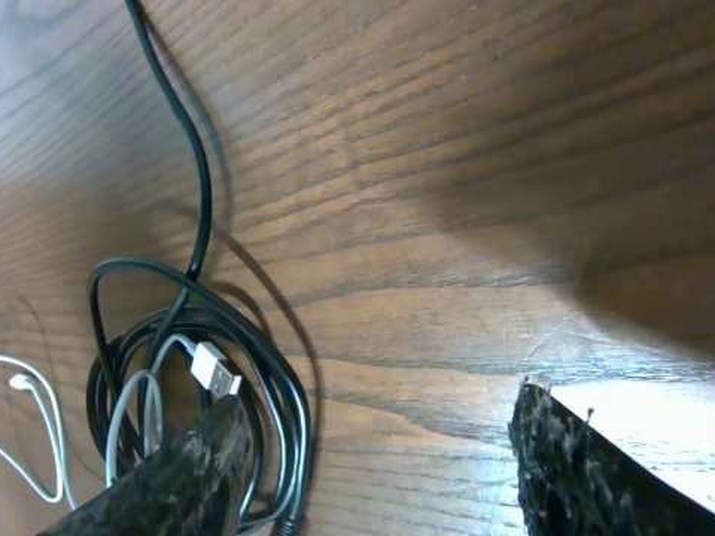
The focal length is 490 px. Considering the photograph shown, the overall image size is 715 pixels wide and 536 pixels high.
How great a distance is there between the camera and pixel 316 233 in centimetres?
16.5

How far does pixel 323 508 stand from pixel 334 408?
43 millimetres

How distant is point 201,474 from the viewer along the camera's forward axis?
0.236 feet

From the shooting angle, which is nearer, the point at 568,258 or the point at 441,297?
the point at 568,258

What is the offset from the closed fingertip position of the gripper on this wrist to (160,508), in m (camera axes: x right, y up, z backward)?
(-0.026, 0.005, 0.035)

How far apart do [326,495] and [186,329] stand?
8.8 centimetres

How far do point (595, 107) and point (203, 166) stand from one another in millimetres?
141

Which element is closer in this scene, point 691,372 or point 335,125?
point 691,372

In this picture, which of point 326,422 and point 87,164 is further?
point 87,164

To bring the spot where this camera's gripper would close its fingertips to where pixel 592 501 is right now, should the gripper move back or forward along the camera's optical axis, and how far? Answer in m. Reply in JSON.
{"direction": "back", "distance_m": 0.033}

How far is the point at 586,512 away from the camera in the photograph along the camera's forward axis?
0.208ft

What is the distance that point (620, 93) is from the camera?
0.105 m

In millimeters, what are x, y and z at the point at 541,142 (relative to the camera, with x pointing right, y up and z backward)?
(45, 31, -116)

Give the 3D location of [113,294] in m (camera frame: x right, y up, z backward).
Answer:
(-0.128, -0.014, -0.257)

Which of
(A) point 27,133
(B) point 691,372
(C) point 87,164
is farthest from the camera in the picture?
(A) point 27,133

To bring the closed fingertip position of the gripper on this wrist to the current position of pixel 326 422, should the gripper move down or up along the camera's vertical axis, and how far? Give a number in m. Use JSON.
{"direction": "down", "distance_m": 0.021}

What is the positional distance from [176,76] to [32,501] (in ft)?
1.234

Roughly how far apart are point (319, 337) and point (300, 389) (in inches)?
0.88

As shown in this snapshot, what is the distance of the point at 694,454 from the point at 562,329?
38mm

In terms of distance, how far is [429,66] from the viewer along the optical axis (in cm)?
13.1

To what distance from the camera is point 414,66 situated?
0.439ft

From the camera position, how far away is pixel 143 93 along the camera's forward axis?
0.215 m

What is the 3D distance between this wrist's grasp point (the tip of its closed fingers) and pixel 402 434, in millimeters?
64

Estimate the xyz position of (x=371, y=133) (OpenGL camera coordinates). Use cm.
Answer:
(0.4, 4.1, -14.6)

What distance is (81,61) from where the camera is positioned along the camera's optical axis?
245 millimetres

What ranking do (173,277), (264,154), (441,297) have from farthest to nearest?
1. (173,277)
2. (264,154)
3. (441,297)

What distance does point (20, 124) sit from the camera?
299 mm
